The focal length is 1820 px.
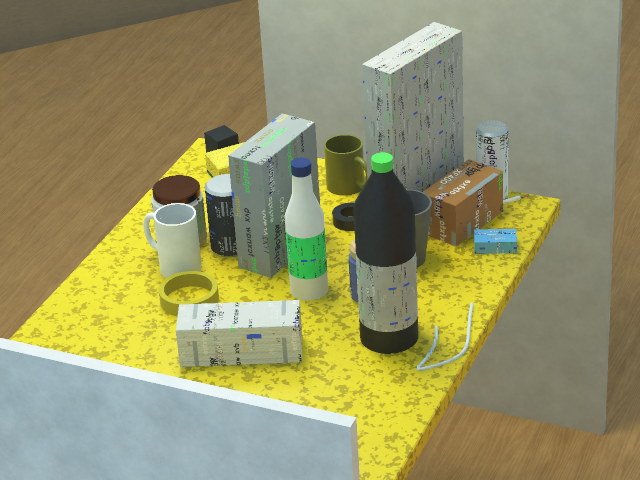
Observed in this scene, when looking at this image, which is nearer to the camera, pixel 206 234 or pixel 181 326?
pixel 181 326

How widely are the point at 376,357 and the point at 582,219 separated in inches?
33.51

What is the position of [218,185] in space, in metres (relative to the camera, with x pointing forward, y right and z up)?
(2.900, -0.162, 0.087)

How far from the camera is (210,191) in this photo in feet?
9.477

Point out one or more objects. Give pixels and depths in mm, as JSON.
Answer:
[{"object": "box", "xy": [495, 241], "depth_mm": 2901}]

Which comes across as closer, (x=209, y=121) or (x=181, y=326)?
(x=181, y=326)

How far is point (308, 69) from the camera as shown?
3483 millimetres

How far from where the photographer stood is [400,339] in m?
2.691

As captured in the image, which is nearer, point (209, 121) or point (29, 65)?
point (209, 121)

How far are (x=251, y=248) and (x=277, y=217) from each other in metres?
0.068

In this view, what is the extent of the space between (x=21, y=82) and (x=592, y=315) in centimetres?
217.0

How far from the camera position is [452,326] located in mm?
2752

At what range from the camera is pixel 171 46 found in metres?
5.240

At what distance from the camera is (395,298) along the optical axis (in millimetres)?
2649

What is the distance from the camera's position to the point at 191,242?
9.418ft

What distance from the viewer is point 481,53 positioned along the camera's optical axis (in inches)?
130.35

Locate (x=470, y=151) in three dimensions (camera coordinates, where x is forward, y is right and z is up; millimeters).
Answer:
(3433, 284, 167)

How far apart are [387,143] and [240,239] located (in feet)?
0.913
